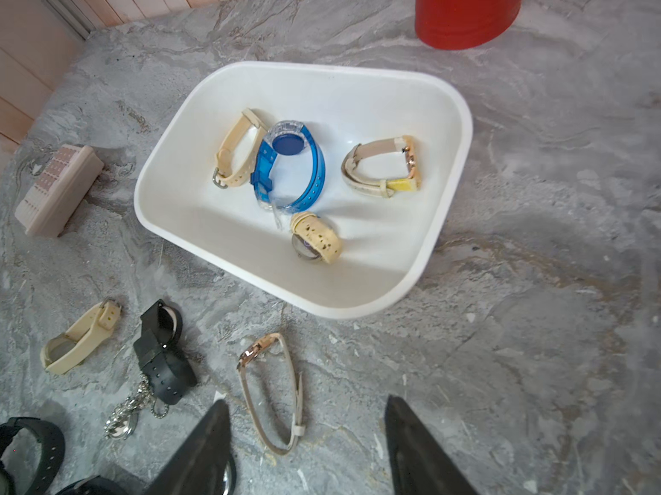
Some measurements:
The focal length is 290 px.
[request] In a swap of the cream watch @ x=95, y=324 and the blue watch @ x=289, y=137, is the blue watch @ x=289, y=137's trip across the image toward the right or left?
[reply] left
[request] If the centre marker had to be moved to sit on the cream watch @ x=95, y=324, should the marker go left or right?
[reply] left
